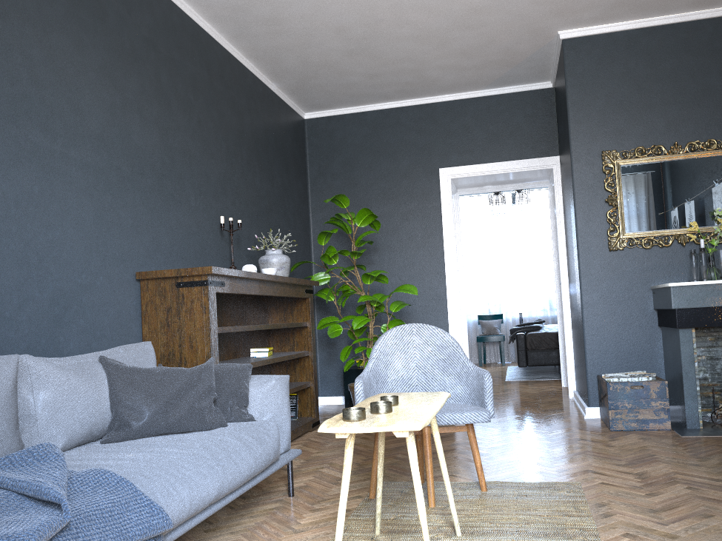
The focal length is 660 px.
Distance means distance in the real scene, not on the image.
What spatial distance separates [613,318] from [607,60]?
1.99m

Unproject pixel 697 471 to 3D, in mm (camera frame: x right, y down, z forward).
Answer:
(1670, 998, 3224)

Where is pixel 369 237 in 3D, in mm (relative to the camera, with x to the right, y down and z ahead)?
(82, -335, 6624)

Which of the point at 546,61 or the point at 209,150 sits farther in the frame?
the point at 546,61

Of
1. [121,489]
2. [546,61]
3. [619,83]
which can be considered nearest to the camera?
[121,489]

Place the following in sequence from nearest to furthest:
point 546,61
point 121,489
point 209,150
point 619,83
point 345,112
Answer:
point 121,489
point 209,150
point 619,83
point 546,61
point 345,112

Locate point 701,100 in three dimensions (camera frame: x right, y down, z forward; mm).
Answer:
(2545, -1271, 4921)

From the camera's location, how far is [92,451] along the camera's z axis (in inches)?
94.6

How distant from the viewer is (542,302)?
10574 millimetres

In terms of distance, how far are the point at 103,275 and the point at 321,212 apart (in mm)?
3604

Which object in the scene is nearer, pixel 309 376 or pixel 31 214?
pixel 31 214

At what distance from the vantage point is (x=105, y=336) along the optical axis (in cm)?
330

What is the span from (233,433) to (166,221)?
1692 millimetres

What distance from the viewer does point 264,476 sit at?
275 centimetres

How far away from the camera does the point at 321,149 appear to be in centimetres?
679

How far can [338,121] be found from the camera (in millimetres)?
6771

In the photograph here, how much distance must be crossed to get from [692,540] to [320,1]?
380cm

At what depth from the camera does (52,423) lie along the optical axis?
2380 millimetres

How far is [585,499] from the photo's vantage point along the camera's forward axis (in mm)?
2856

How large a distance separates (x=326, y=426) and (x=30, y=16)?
2.34 meters

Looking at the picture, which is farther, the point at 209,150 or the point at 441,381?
the point at 209,150

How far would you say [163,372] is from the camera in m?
2.71

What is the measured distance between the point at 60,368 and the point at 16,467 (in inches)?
27.2
